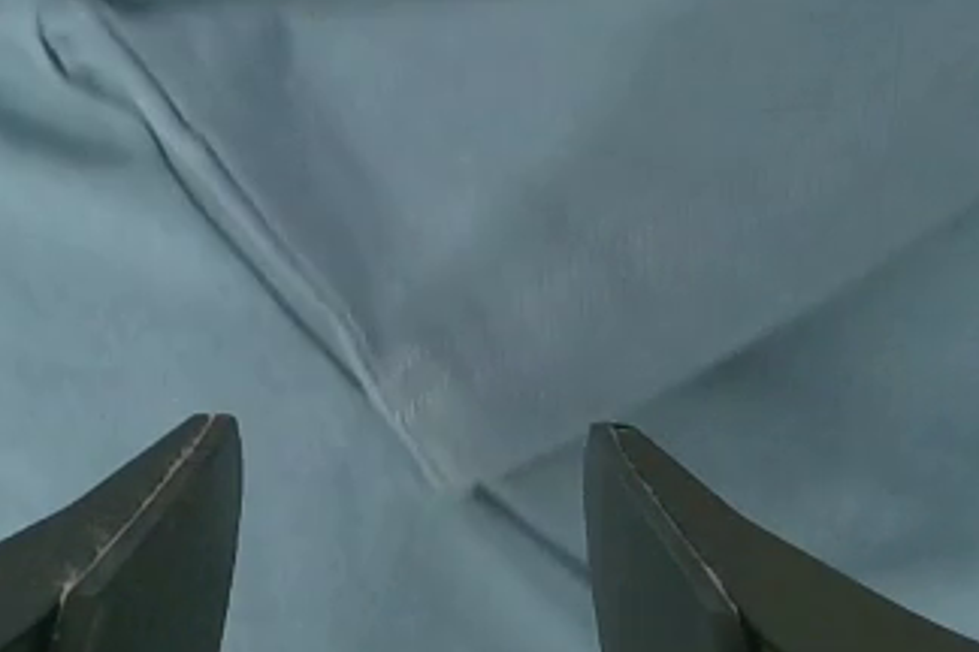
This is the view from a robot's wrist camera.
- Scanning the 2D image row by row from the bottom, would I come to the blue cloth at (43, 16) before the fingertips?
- No
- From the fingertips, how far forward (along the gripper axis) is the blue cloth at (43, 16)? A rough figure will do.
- Approx. 10 centimetres
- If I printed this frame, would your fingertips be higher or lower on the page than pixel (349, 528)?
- Higher
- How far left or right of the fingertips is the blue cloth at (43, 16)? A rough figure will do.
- Left 7 centimetres
